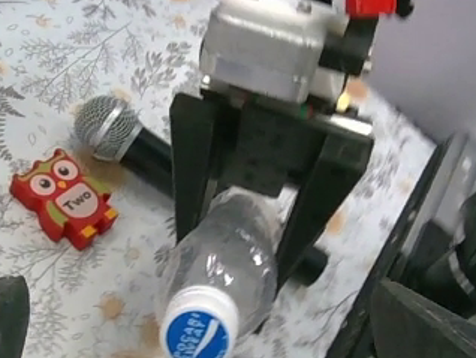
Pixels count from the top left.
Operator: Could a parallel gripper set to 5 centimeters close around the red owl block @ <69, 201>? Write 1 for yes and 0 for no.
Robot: 0
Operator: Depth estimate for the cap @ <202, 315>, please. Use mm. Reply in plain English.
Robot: Along the camera's viewing axis, the cap @ <202, 315> is 226 millimeters out.
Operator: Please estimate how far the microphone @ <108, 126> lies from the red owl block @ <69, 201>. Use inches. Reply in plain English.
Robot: From the microphone @ <108, 126> to the red owl block @ <69, 201> it is 2.5 inches.
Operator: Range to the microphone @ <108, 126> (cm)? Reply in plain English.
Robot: The z-distance from the camera to the microphone @ <108, 126> is 43.8 centimeters.
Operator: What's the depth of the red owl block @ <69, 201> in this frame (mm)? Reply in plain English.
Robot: The depth of the red owl block @ <69, 201> is 421 millimeters.
